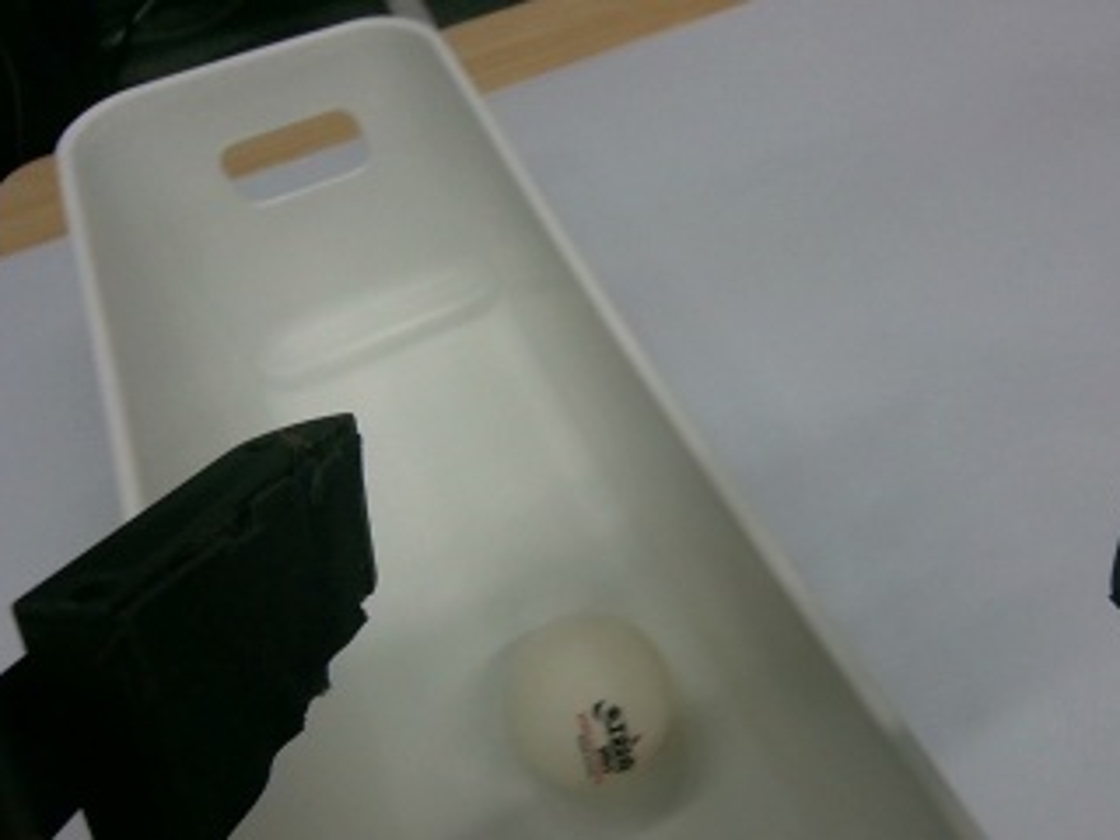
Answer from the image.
Judging from the image, how far is the white tray near (379, 295) from the white printed ping-pong ball near (586, 673)? Tell me briefly.

The distance is about 167 mm.

Depth check: which is nearer the camera, the white tray near (379, 295) or the white printed ping-pong ball near (586, 673)? Tell me briefly.

Pretty sure it's the white printed ping-pong ball.

Is the white printed ping-pong ball near (586, 673) small enough across to fit a 50 mm opening? True or false?

True.

